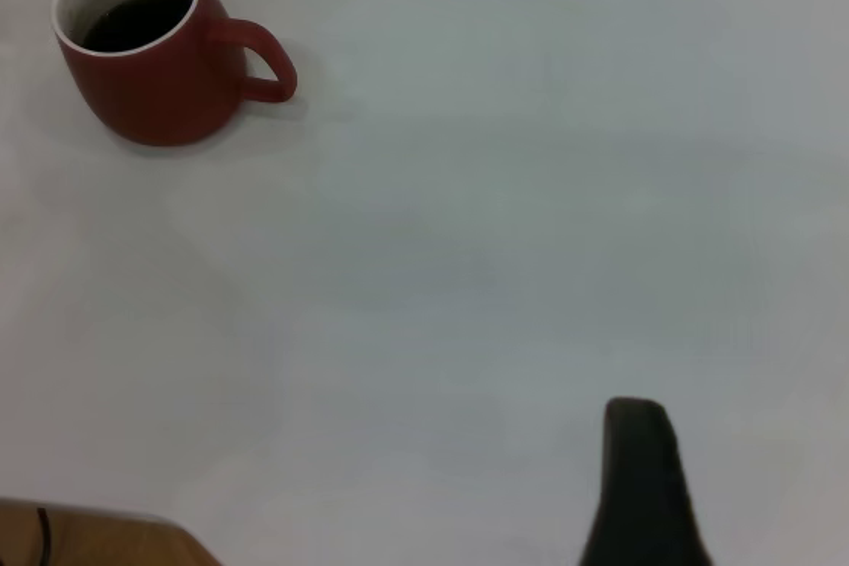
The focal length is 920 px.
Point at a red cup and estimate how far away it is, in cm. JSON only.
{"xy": [171, 92], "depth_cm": 52.6}
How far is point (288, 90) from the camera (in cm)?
55.6
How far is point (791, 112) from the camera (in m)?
0.577
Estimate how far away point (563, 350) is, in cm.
50.2
